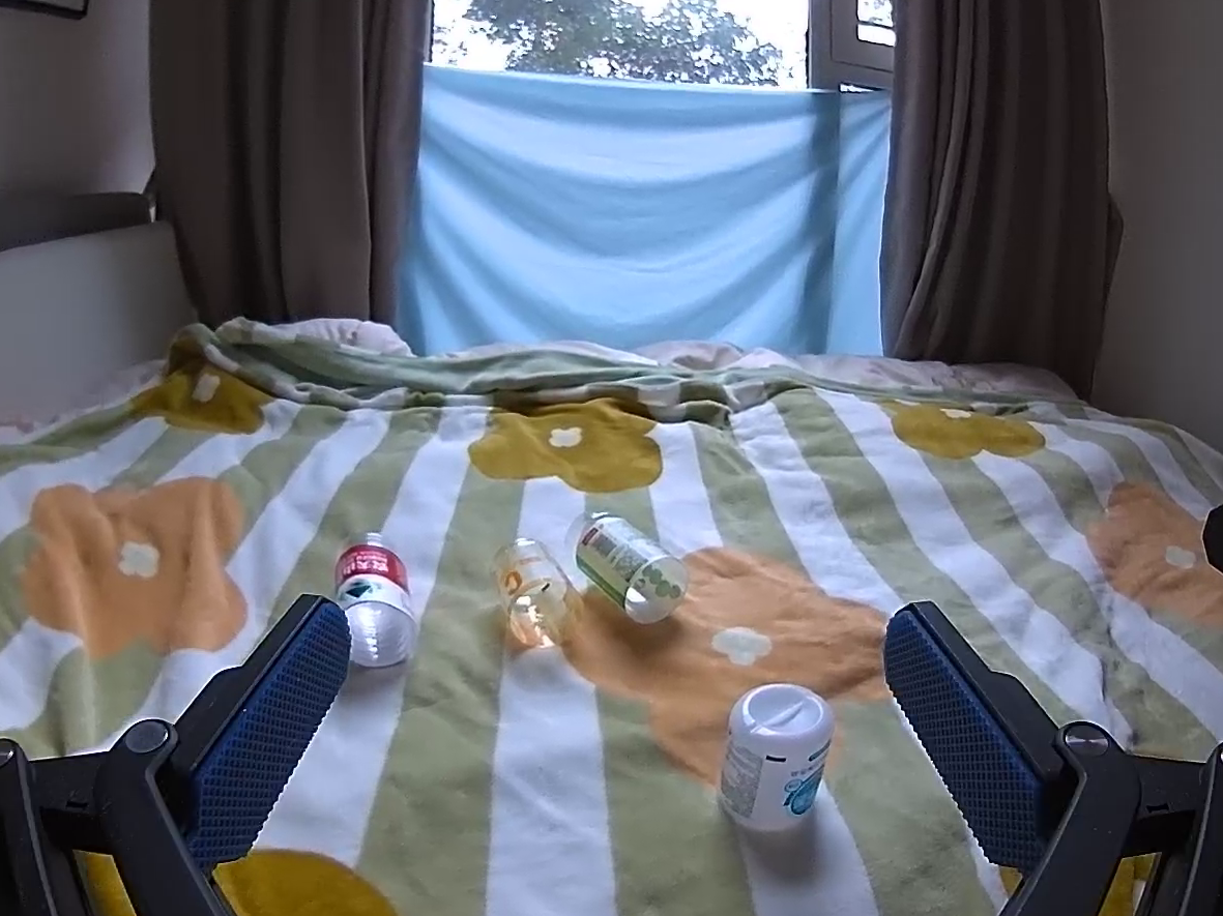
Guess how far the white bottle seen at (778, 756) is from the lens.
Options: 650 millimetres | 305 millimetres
305 millimetres
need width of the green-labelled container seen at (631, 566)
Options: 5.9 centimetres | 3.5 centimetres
5.9 centimetres
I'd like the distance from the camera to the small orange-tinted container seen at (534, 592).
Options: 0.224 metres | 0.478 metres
0.478 metres
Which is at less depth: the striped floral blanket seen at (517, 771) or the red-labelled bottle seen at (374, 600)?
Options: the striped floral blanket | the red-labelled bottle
the striped floral blanket
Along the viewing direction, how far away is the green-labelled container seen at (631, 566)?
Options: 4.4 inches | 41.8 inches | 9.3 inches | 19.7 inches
19.7 inches
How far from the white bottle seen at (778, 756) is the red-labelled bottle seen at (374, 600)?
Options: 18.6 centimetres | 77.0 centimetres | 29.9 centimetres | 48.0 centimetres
29.9 centimetres
